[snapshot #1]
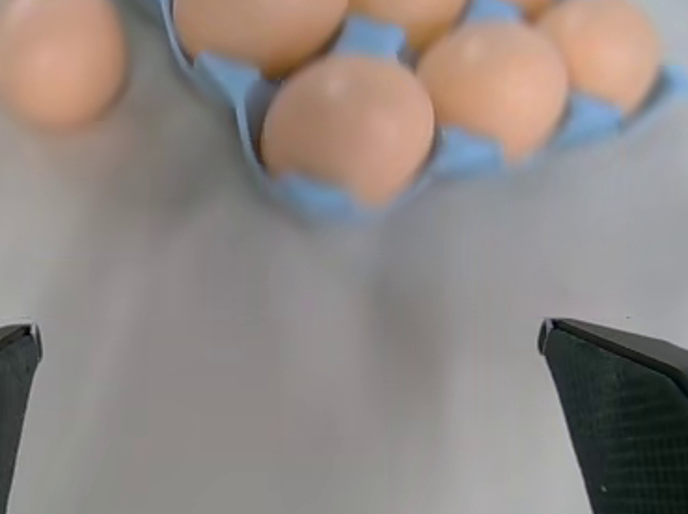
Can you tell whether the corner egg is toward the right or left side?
Right.
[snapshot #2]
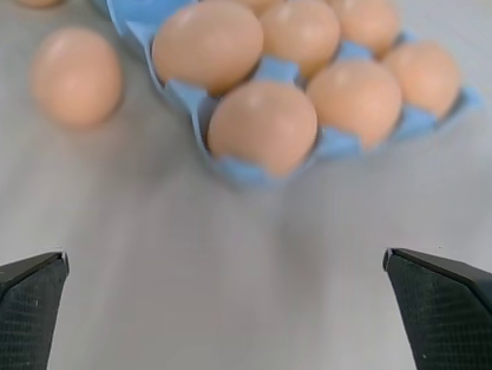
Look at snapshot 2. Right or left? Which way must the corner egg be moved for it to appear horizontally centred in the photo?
Left.
